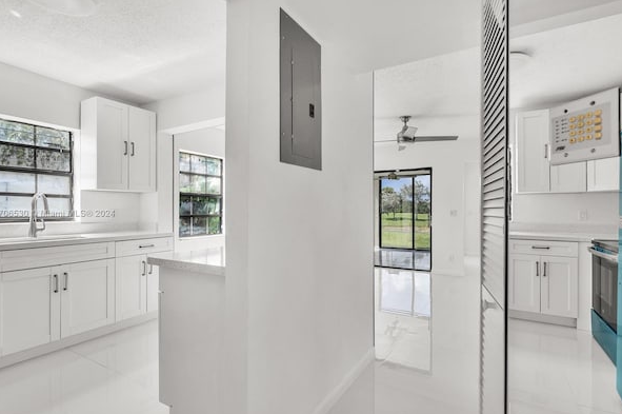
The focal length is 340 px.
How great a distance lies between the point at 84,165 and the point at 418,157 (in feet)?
17.1

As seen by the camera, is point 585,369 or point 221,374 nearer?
point 221,374

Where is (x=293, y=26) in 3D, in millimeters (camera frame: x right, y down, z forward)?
(-89, -902, 1731)

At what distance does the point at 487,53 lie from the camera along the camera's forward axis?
4.01 ft

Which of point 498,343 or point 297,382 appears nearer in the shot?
point 498,343

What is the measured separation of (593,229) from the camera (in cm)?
383

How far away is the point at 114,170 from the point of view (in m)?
3.72

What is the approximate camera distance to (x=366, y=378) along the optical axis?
2.41m

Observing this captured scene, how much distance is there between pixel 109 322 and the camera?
338cm

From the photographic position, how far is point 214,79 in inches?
137

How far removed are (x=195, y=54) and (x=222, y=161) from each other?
2398mm

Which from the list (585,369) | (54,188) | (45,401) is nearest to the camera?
(45,401)

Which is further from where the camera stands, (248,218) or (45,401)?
(45,401)

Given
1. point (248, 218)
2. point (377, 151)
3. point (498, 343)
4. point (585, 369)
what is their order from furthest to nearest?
point (377, 151), point (585, 369), point (248, 218), point (498, 343)

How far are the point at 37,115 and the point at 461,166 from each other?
593 cm

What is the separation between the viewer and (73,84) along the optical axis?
362 cm

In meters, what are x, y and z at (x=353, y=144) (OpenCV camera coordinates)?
(0.30, -0.45, 2.46)

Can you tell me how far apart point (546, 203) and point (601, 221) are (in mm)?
559

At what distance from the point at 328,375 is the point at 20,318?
8.29ft

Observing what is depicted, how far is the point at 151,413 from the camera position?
6.65 feet

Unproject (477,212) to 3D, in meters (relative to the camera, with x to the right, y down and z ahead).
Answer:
(4.02, 0.13, 8.17)

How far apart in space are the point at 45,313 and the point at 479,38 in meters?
3.79

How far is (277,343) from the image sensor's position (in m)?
1.61
